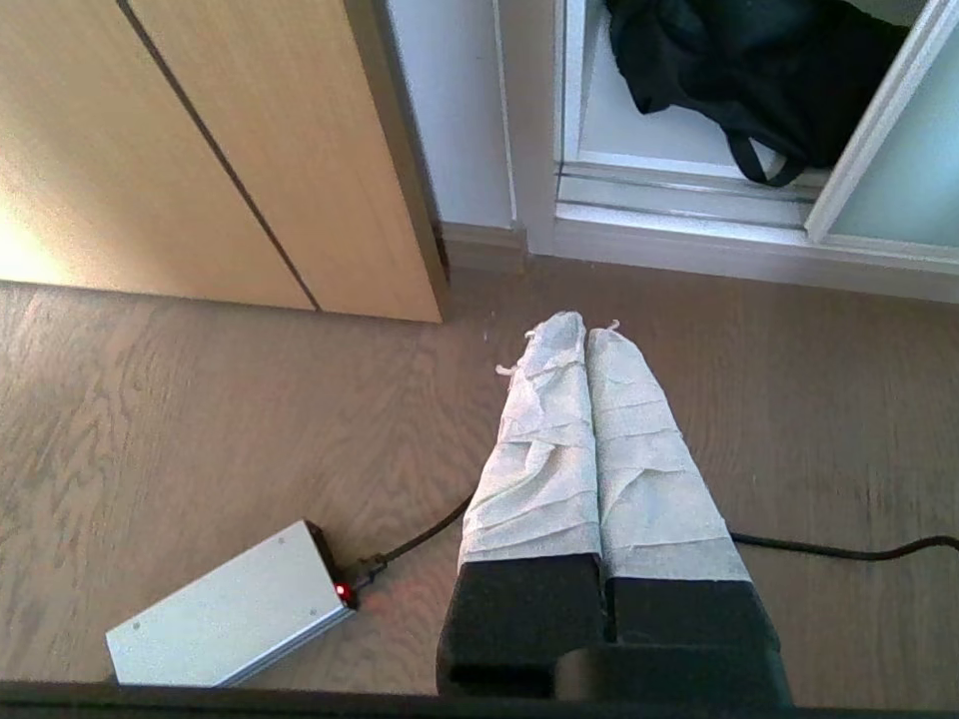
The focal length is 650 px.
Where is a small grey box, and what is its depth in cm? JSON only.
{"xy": [261, 605], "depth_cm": 63.3}
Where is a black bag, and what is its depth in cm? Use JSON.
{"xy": [771, 63], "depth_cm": 77.8}
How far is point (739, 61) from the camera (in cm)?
77.7
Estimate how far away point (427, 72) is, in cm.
59.4
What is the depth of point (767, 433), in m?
0.742
